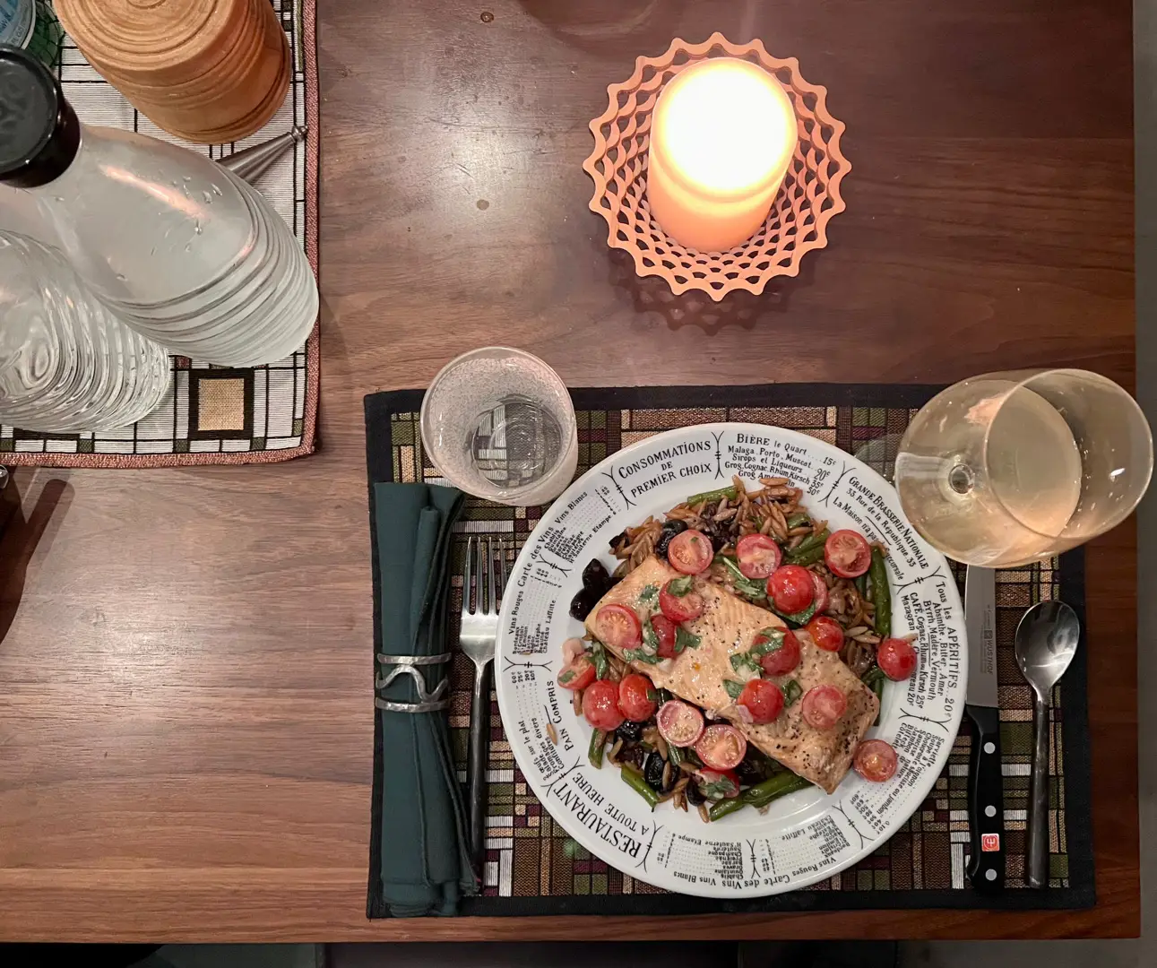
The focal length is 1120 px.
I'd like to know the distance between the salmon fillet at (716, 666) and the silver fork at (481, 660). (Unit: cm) Straight line: 13.8 cm.
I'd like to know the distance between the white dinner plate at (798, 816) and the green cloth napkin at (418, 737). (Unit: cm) Straight line: 22.4 cm.
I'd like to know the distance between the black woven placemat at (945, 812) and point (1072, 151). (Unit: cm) Straight line: 40.7 cm.
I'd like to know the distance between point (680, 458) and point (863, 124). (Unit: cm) Straight line: 23.5 cm.
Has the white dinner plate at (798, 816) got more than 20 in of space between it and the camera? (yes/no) yes
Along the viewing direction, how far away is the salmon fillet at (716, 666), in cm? Around 64.6 cm.
